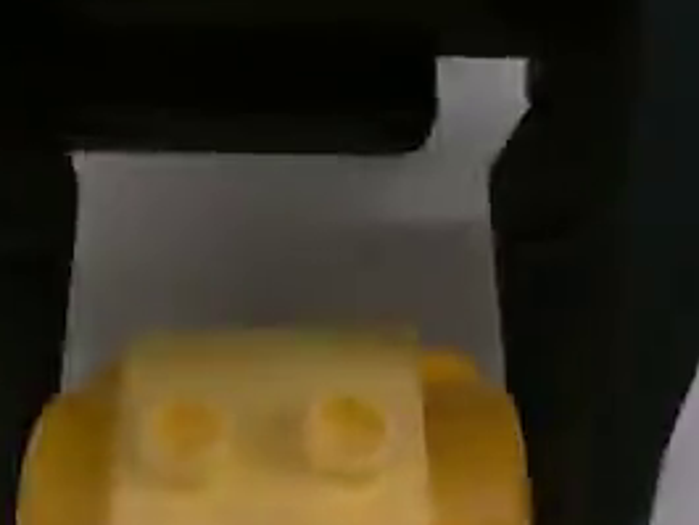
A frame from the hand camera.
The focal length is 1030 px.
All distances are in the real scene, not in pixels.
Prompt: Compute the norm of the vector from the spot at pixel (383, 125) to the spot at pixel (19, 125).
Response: 4.7 cm

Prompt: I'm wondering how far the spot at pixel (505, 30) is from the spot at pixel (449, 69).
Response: 7.8 cm

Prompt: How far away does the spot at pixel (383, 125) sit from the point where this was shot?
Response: 14.1 cm

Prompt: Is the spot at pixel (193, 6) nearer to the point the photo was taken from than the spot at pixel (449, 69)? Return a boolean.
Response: true

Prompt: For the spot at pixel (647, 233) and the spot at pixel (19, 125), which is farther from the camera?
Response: the spot at pixel (19, 125)

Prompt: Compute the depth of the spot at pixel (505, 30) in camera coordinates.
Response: 11.8 cm

